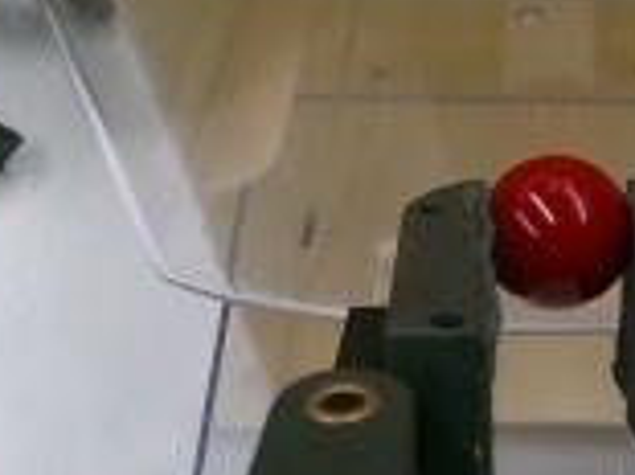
Q: which of point x=383, y=460 and point x=34, y=108 does the camera see from farther away
A: point x=34, y=108
Q: Pick the farther one: point x=174, y=391 or point x=391, y=395.
A: point x=174, y=391
Q: For my depth test, please say which of point x=477, y=464 and point x=579, y=350 is the farther object.
A: point x=579, y=350
Q: Find the depth of point x=432, y=403. No need to be exact.
A: ~73mm
Q: Measure the straight-line distance from point x=34, y=108 to point x=477, y=464. No need to be exact.
A: ~303mm
